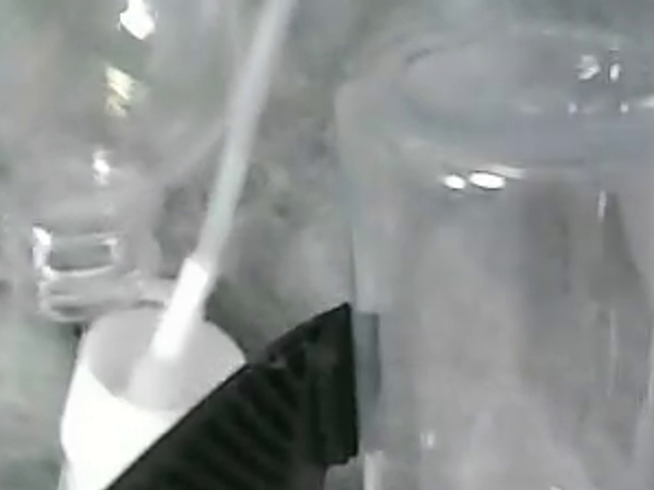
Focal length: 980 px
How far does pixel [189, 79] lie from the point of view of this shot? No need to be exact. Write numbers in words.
Fourteen centimetres
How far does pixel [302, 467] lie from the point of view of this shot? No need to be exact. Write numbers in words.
Eleven centimetres
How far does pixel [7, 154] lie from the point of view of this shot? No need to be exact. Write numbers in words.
Fifteen centimetres
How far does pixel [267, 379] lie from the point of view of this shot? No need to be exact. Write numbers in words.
Twelve centimetres
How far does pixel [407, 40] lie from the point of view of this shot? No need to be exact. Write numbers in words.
Fourteen centimetres
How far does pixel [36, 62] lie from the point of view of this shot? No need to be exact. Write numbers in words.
Fourteen centimetres
